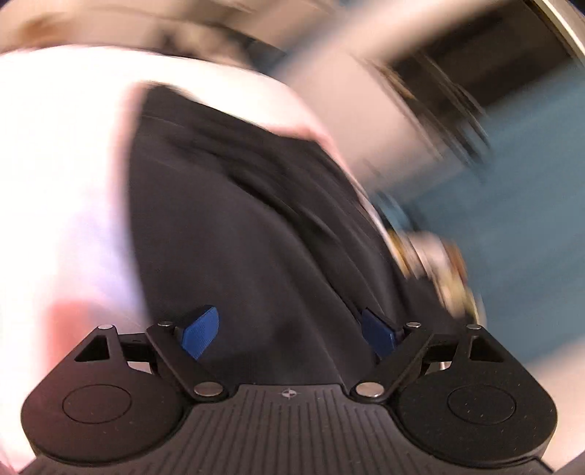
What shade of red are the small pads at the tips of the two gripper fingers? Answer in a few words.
They're blue, not red
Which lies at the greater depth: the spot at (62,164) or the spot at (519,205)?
the spot at (519,205)
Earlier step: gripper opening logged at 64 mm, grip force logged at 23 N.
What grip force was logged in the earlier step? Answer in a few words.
23 N
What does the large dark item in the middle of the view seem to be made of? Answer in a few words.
Soft fabric
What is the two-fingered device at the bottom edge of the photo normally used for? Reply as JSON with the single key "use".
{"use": "grasping and holding objects"}
